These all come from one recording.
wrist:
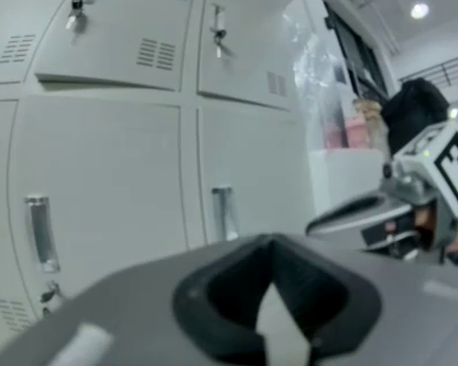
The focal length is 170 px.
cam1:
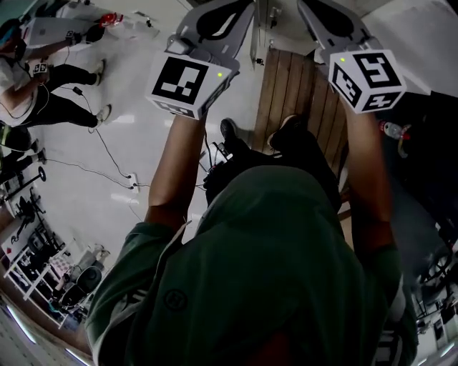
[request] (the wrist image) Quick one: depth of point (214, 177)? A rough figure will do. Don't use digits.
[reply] three hundred thirteen millimetres
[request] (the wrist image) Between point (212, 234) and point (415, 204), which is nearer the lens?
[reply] point (415, 204)
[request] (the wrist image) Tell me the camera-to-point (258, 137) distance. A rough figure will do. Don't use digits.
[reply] three hundred fifty-five millimetres
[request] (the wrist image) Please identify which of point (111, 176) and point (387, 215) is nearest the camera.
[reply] point (387, 215)
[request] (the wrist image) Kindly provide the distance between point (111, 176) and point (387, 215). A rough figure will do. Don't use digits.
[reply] three hundred forty-three millimetres
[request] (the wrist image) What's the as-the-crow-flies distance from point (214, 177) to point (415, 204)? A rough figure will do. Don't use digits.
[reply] two hundred eighty-seven millimetres
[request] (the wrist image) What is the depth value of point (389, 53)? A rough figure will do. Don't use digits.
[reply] two thousand nine hundred thirty-one millimetres
